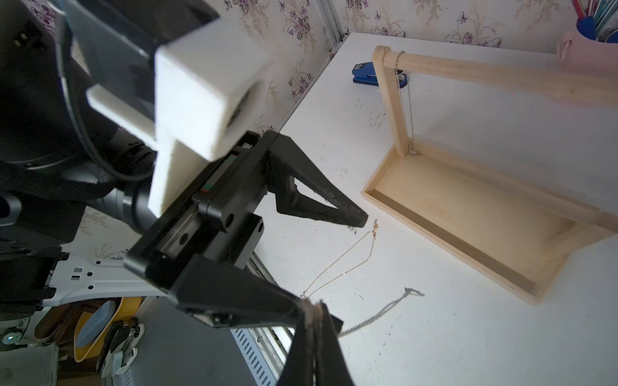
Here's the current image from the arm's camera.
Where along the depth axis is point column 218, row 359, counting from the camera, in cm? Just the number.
51.2
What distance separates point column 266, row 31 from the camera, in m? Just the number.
0.633
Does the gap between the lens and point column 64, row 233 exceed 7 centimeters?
yes
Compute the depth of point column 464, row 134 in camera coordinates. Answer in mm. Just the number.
444
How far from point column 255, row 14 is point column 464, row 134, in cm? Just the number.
60.1
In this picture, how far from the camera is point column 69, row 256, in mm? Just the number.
312
